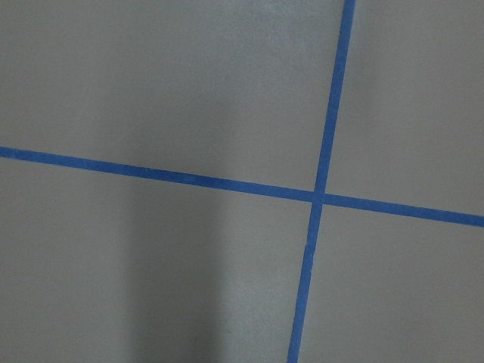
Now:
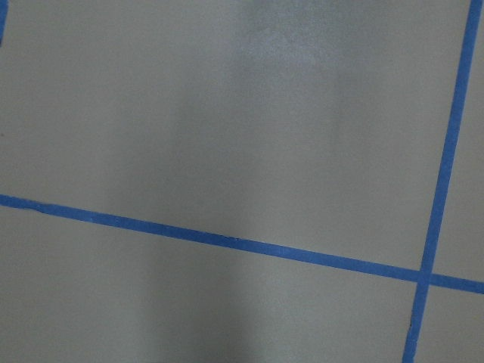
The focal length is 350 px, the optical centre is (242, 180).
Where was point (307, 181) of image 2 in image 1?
[210, 114]
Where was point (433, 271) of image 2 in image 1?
[325, 192]
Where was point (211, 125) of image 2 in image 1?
[121, 65]
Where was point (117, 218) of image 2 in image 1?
[40, 154]
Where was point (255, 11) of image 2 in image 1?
out of view
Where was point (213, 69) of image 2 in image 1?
[121, 12]
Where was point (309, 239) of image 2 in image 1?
[214, 166]
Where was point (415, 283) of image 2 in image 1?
[310, 203]
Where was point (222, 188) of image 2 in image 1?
[134, 123]
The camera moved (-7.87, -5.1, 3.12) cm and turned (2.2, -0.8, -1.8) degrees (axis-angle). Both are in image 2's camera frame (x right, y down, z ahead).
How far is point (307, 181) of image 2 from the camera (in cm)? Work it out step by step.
In image 1: (210, 114)
Lens distortion: small
Corrected for the turn = (210, 114) rotated by (-2.2, 0.8, 1.8) degrees = (217, 127)
Shift in x = 217 - 307 = -90 px
Pixels from centre = 217 - 242 = -25 px
Depth = (focal length * move right - pixels from centre * move ahead) / shift = (350 * (-7.87) - (-25) * 3.12) / (-90) = (-2754.5 - (-78)) / (-90) = -2676.5 / (-90) = 29.7 cm
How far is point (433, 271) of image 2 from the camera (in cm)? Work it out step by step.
In image 1: (325, 192)
Lens distortion: small
Corrected for the turn = (325, 192) rotated by (-2.2, 0.8, 1.8) degrees = (330, 208)
Shift in x = 330 - 433 = -103 px
Pixels from centre = 330 - 242 = 88 px
Depth = (focal length * move right - pixels from centre * move ahead) / shift = (350 * (-7.87) - 88 * 3.12) / (-103) = (-2754.5 - 274.56) / (-103) = -3029.06 / (-103) = 29.4 cm
